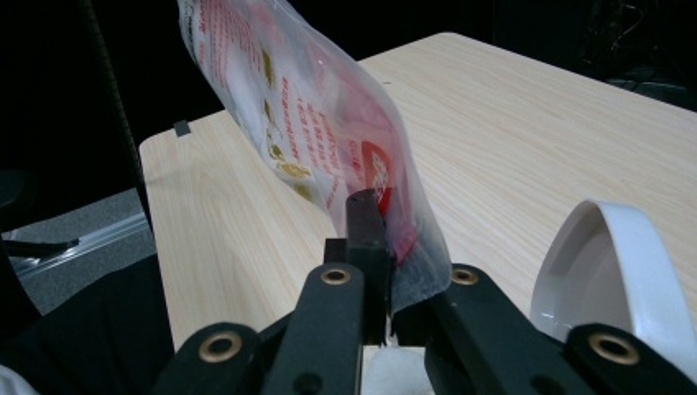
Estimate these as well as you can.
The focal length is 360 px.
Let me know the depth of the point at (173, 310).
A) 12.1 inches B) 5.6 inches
A) 12.1 inches
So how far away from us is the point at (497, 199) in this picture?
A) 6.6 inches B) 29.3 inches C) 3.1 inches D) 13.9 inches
D) 13.9 inches
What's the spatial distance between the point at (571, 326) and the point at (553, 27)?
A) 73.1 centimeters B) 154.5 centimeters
B) 154.5 centimeters
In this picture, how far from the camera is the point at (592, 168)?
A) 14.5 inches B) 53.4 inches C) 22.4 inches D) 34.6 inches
A) 14.5 inches
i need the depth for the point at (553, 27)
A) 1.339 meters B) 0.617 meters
A) 1.339 meters
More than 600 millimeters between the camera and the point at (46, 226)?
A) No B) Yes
B) Yes
